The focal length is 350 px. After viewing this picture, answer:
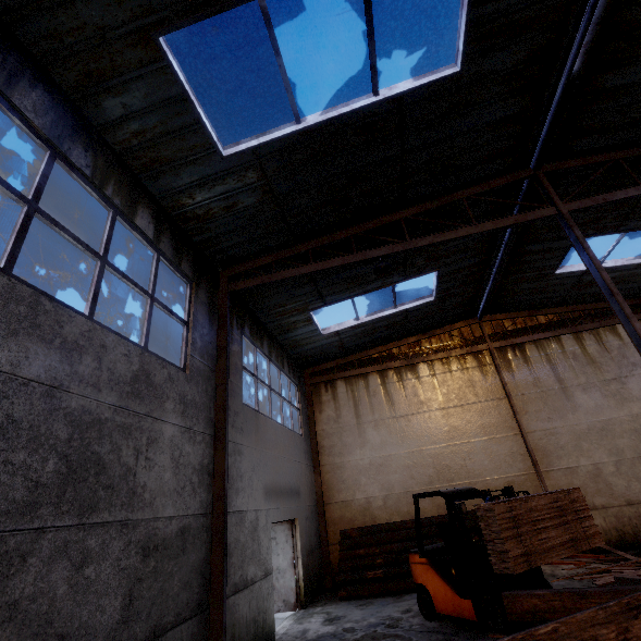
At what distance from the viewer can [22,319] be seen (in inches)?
146

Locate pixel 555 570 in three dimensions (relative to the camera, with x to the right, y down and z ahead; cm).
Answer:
(665, 706, 991)

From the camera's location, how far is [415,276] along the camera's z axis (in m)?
11.1

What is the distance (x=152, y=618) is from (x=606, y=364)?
627 inches

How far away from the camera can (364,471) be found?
13.6 meters

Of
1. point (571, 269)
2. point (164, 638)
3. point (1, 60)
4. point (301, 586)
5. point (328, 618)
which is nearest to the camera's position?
point (1, 60)

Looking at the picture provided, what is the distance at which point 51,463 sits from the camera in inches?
146

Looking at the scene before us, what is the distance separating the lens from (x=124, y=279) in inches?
215

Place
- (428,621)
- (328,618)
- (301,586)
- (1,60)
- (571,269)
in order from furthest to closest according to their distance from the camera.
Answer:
(571,269)
(301,586)
(328,618)
(428,621)
(1,60)

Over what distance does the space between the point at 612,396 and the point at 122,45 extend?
17.0 meters

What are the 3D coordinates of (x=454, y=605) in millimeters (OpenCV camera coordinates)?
(2641, 5598, 6950)

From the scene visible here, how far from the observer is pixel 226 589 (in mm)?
6367

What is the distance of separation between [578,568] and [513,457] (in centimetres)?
351

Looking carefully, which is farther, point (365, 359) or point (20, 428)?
point (365, 359)

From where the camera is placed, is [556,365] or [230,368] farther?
[556,365]

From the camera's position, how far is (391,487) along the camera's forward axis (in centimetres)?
1318

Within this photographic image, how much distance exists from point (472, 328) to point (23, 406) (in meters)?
15.0

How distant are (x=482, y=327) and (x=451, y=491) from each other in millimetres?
8779

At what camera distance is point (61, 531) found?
3672 mm

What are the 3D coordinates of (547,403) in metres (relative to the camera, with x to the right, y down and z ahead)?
(8.66, 3.14, 13.16)

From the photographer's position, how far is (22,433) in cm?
348

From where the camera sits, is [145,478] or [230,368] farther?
[230,368]

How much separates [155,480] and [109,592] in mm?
1318
